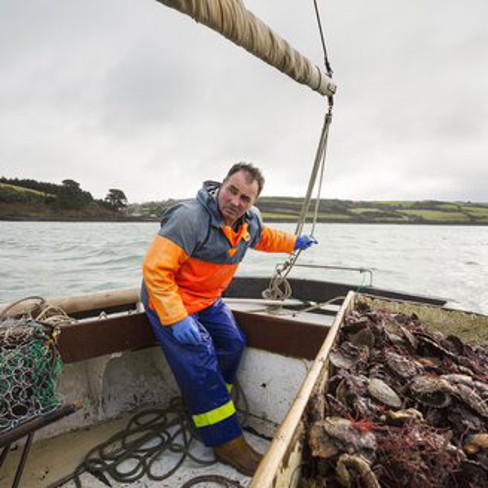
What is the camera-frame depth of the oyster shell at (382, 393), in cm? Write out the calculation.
Edges: (367, 380), (401, 407)
True size parallel to the image plane ≈ 24.2 cm
Apparent size = √((401 − 367)² + (407 − 380)²) = 43 px
Focal length ≈ 290 px
Distance from the camera = focal length × true size / apparent size = 290 × 24.2 / 43 = 163.2 cm
